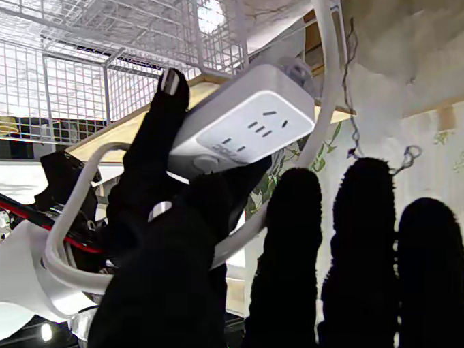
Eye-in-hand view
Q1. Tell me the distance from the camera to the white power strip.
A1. 21.7 cm

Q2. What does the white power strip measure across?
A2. 5.5 cm

